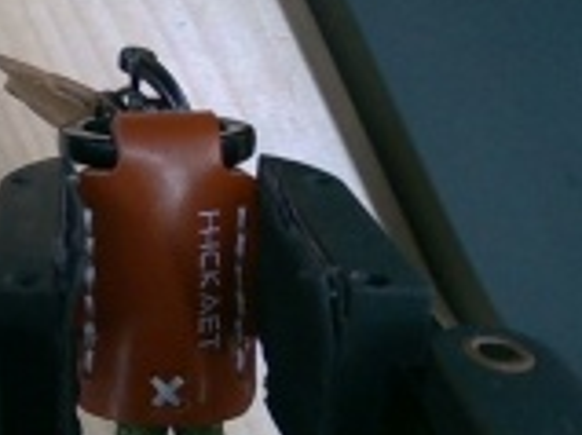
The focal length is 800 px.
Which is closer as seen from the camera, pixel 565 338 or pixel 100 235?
pixel 100 235

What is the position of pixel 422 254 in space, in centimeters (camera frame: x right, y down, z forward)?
(3.7, 1.0, 25.1)

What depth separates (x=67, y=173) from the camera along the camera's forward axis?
90 mm

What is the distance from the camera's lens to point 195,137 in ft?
0.29

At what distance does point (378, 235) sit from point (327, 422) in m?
0.02

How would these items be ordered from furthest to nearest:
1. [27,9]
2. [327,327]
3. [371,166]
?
1. [371,166]
2. [27,9]
3. [327,327]

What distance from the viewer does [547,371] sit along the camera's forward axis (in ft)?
0.25

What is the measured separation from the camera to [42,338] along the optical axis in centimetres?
7.1

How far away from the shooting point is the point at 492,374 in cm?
7.3

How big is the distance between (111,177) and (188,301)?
0.053 ft

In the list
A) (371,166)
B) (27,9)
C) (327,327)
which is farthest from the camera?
(371,166)

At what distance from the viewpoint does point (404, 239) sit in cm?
25.2

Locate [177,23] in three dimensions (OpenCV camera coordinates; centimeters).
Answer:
(-3.4, -5.8, 23.6)

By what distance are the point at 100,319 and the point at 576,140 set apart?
0.21m

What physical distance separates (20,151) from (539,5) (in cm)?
16.3

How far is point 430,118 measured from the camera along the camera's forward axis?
0.833 feet

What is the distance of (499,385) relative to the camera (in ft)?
0.23

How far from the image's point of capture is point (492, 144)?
0.848 feet

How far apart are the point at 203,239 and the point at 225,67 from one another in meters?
0.16

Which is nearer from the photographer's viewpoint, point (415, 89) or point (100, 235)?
point (100, 235)

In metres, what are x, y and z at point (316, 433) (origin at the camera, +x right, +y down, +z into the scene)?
(0.002, 0.021, 0.080)
